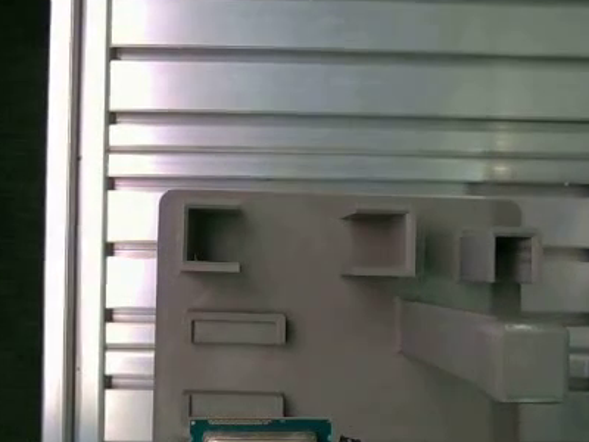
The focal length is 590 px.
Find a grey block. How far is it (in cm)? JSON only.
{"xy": [513, 358], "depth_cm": 20.9}
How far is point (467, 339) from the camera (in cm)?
23.9
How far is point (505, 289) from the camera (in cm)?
35.0
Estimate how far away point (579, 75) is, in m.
0.361
